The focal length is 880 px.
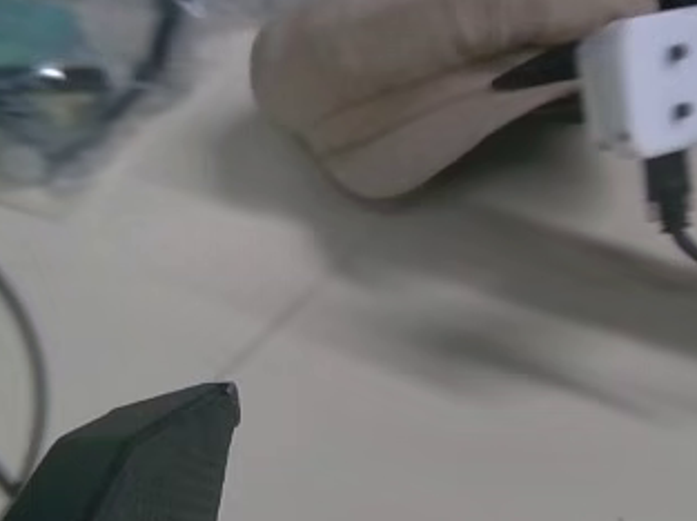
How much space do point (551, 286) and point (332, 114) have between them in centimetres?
14.3

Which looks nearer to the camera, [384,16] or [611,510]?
[611,510]

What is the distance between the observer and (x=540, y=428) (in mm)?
343

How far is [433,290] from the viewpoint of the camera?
421mm

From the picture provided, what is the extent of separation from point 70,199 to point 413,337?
237mm

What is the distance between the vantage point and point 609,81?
0.987ft

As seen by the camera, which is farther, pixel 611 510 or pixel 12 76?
pixel 12 76

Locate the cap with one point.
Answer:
(457,25)

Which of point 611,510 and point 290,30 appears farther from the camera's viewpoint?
point 290,30

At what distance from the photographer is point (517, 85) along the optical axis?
40.7cm

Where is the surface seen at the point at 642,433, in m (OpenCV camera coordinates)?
(0.116, 0.068, 0.333)

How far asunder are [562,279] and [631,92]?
5.50 inches

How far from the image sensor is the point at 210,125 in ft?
1.90

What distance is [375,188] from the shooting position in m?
0.48

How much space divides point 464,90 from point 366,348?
13.5cm

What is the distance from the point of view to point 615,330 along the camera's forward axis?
1.257 ft

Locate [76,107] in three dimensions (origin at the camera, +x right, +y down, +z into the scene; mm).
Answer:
(-157, -88, 546)

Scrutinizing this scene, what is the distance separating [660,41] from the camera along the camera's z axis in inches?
11.67
